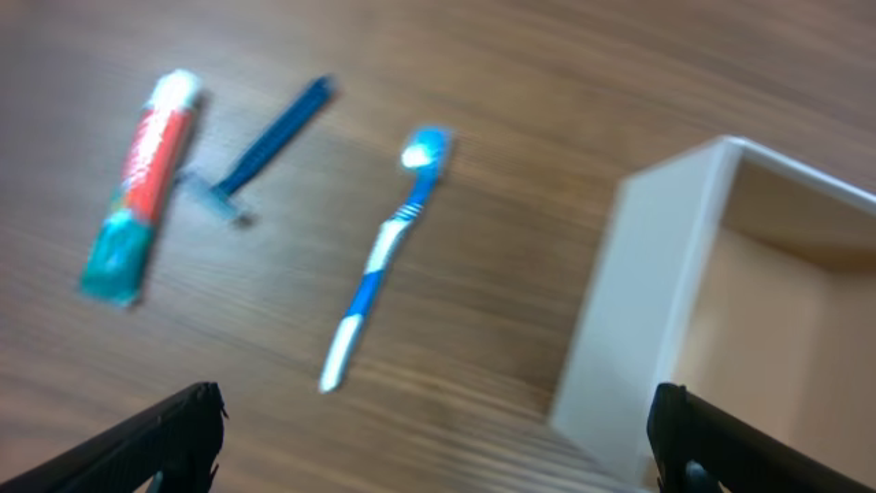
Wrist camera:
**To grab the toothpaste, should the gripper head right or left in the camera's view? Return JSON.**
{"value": "left"}

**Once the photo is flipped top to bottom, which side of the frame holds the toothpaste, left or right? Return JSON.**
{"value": "left"}

